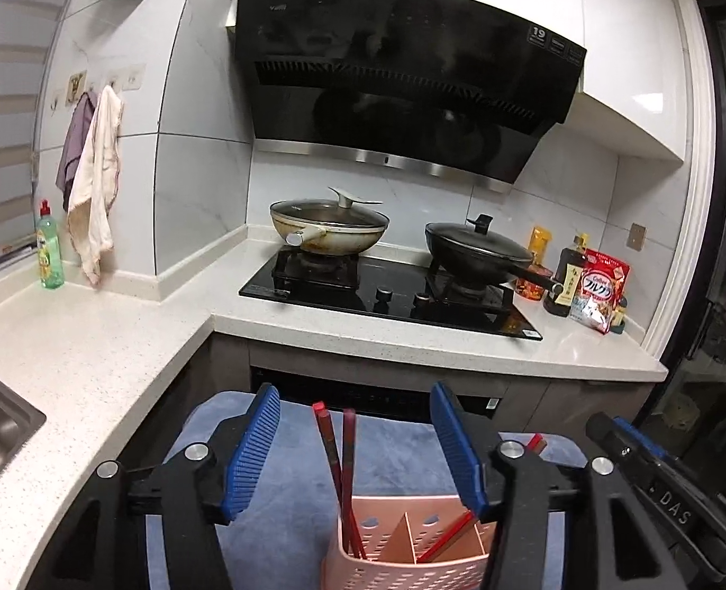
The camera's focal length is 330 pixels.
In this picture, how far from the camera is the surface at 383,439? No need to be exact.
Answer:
About 18 in.
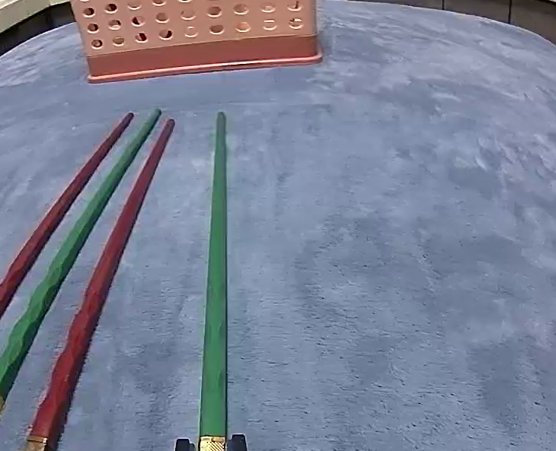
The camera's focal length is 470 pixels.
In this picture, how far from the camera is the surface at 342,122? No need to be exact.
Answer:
About 10 in.
